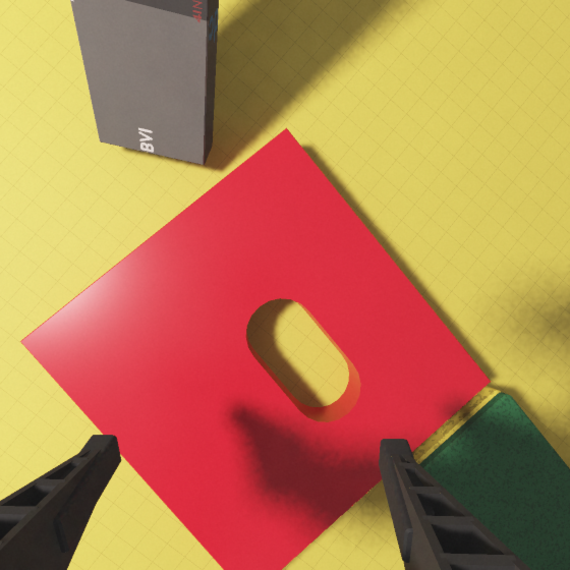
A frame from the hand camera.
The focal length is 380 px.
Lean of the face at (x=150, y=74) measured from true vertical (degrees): 39
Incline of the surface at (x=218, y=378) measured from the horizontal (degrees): 0
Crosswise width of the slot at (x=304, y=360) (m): 0.03
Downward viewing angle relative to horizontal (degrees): 85
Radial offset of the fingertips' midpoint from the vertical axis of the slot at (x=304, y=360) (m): 0.03
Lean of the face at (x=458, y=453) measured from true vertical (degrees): 90
